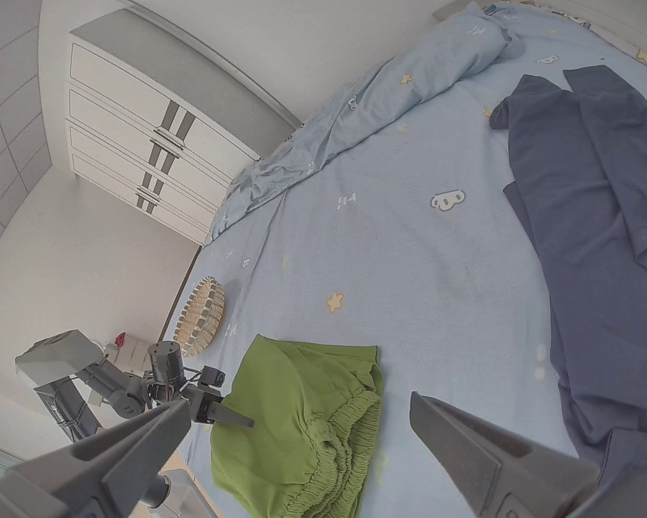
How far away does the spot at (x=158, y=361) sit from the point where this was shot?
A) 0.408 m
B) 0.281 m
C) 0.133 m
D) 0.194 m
B)
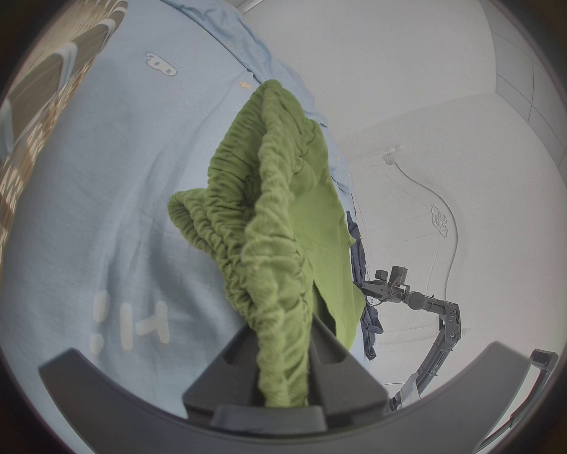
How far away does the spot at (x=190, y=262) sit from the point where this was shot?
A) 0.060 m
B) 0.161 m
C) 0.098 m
C)
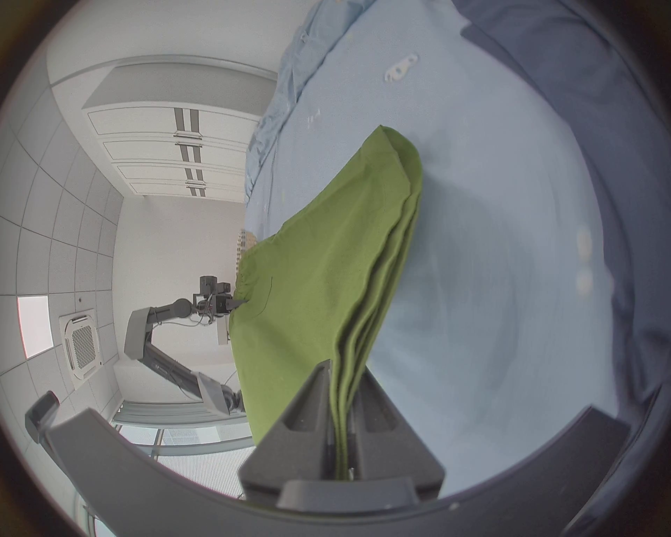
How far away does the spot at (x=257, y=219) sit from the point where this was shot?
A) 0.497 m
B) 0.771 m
B)
